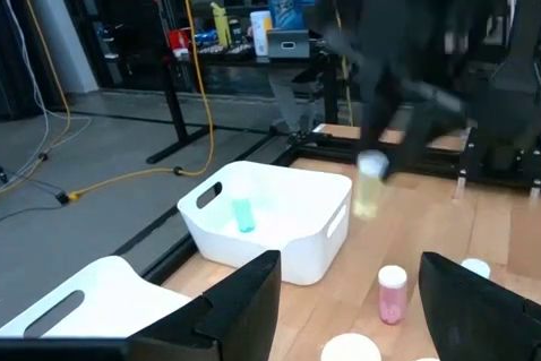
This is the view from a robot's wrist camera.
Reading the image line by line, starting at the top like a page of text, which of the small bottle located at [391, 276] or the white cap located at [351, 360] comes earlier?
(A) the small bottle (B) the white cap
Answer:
A
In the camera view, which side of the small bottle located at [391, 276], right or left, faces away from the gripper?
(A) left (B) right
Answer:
B
